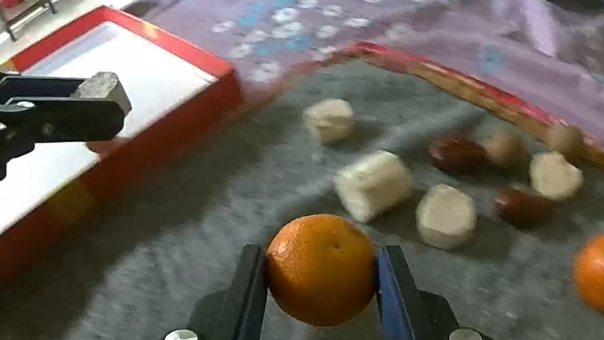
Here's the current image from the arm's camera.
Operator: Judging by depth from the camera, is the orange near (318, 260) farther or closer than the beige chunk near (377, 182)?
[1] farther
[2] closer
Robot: [2]
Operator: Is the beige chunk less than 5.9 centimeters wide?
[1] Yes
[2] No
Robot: [1]
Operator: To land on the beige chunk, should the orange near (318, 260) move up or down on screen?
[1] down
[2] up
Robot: [2]
